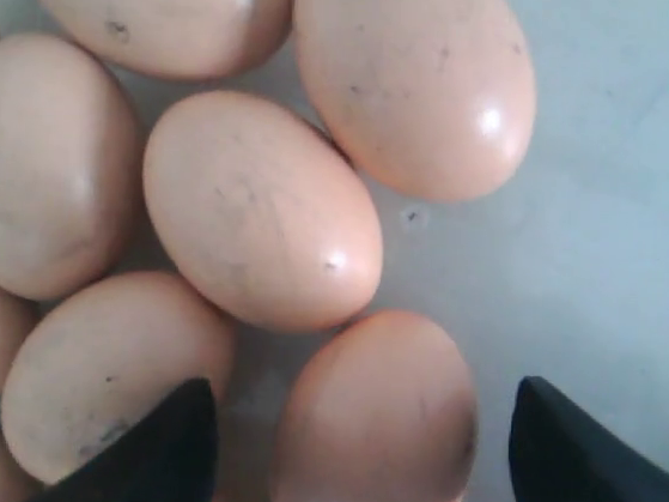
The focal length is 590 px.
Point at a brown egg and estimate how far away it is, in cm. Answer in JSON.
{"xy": [375, 443], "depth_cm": 10.8}
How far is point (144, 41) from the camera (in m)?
0.114
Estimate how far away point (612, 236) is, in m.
0.143
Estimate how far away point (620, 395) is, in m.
0.144
